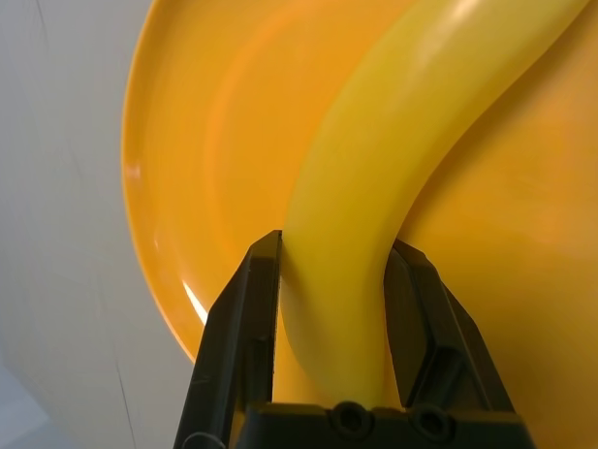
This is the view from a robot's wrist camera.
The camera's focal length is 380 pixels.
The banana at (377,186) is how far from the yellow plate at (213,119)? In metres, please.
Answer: 0.102 metres
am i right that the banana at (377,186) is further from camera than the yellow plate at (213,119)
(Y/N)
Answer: N
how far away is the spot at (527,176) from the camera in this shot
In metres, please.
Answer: 0.110 metres
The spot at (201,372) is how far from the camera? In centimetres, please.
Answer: 7.4 centimetres
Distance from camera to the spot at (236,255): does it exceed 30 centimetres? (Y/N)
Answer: N
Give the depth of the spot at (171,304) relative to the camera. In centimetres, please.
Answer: 20.1 centimetres
